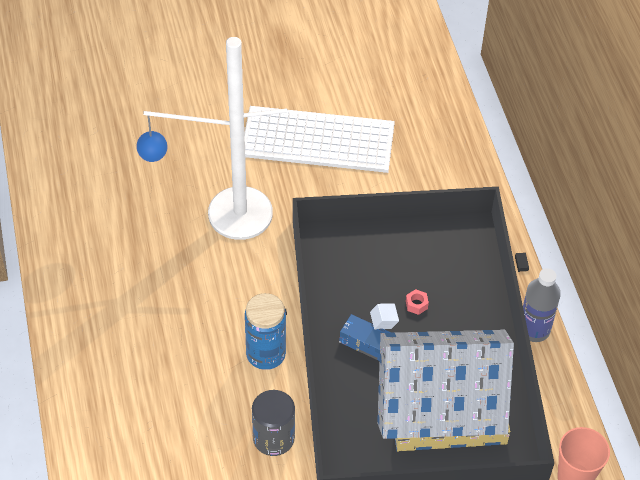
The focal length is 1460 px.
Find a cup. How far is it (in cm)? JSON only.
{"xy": [582, 454], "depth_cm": 253.0}
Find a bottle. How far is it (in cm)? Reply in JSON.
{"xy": [541, 305], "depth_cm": 260.7}
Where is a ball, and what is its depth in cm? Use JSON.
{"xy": [151, 146], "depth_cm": 265.2}
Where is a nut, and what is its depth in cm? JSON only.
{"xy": [417, 307], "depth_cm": 271.7}
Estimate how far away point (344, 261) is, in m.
2.801
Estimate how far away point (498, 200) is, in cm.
280.5
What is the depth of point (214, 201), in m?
2.868
